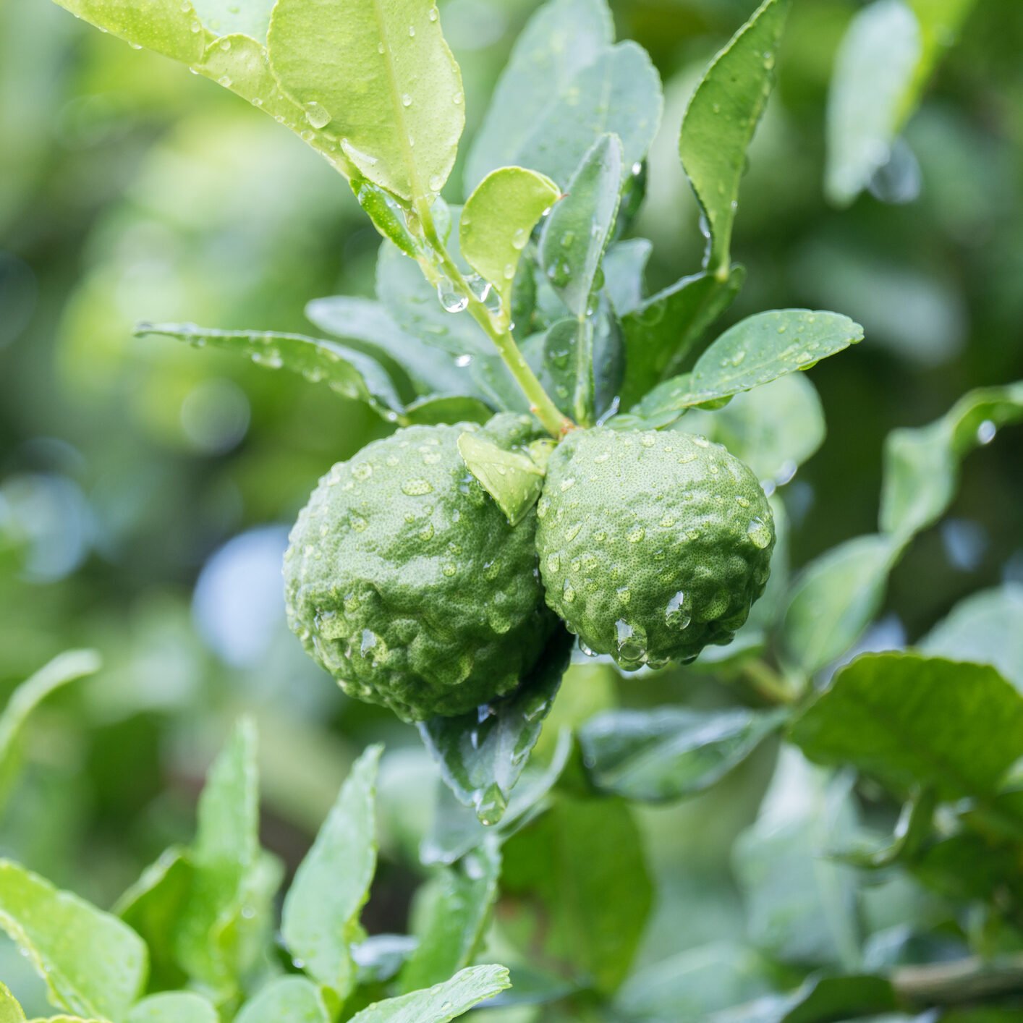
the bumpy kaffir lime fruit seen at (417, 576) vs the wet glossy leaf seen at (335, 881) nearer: The bumpy kaffir lime fruit
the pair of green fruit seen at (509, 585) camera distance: 31.0cm
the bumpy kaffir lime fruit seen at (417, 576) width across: 4.7cm
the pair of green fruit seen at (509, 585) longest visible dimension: 8.1cm
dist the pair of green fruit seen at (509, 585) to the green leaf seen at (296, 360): 6.3cm
